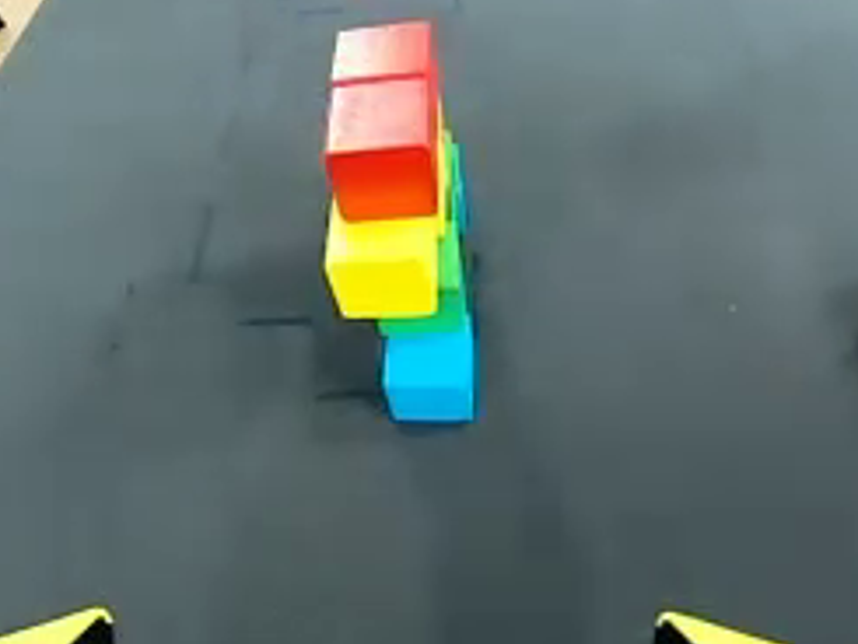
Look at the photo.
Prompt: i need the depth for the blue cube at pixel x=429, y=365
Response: Around 26.2 centimetres

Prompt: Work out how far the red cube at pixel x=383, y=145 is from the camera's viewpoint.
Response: Around 19.9 centimetres

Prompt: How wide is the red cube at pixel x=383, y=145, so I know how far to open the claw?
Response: Around 3.1 centimetres

